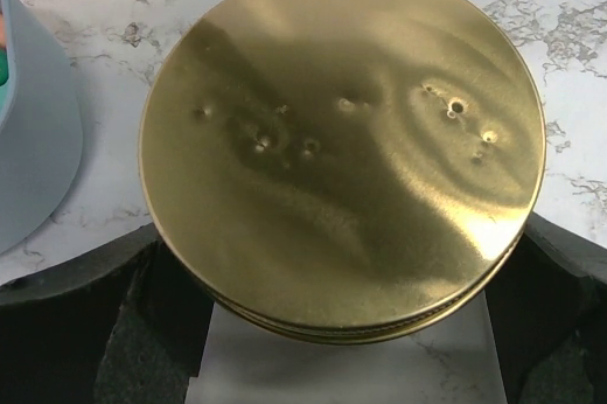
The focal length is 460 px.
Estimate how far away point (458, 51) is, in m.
0.097
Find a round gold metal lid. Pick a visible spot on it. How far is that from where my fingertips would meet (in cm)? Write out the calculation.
Where the fingertips would meet: pixel (351, 198), depth ≈ 14.9 cm
Round gold metal lid: pixel (343, 130), depth ≈ 9.0 cm
Forward = object depth − fingertip depth = 9.0 − 14.9 = -5.9 cm
Right of the fingertips ≈ -0.1 cm
Down from the fingertips ≈ -2.1 cm
Straight-line distance = √(forward² + right² + down²) = √((-5.9)² + (-0.1)² + (-2.1)²) = 6.3 cm
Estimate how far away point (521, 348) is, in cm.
10.9
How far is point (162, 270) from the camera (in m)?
0.097
